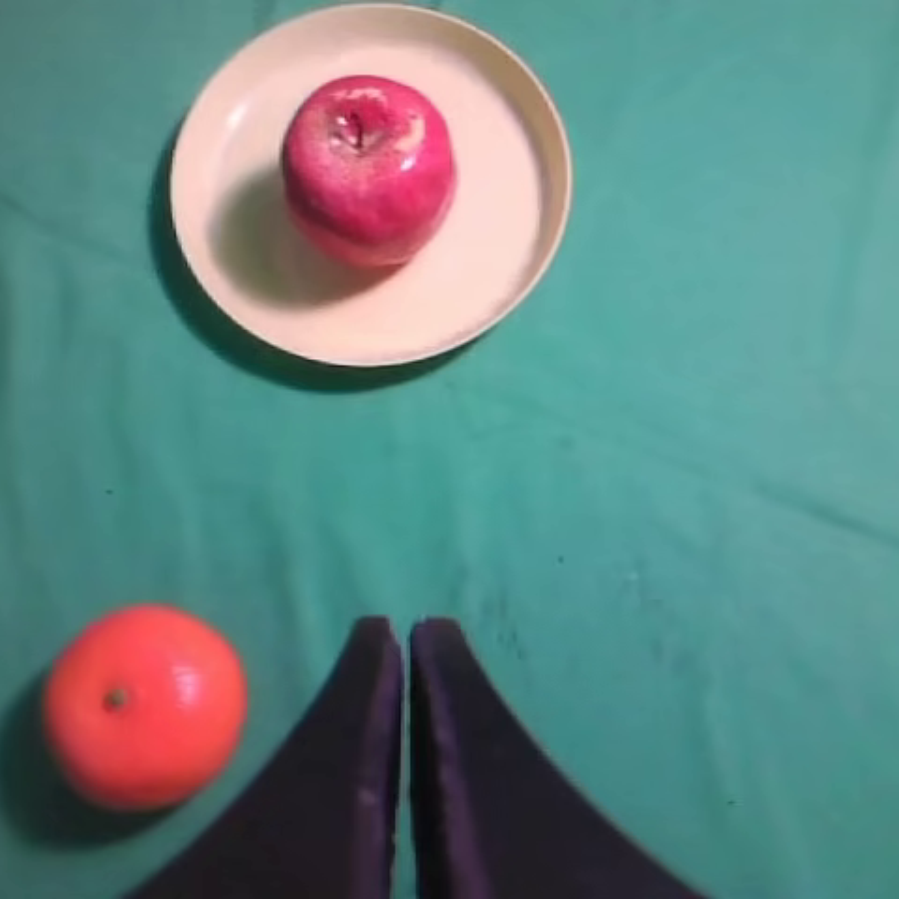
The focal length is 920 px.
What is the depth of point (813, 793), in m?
0.373
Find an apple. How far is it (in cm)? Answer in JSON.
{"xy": [368, 169], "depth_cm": 36.5}
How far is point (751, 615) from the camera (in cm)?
39.4
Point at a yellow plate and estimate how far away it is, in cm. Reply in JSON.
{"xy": [499, 238], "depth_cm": 44.0}
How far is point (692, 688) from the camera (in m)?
0.387
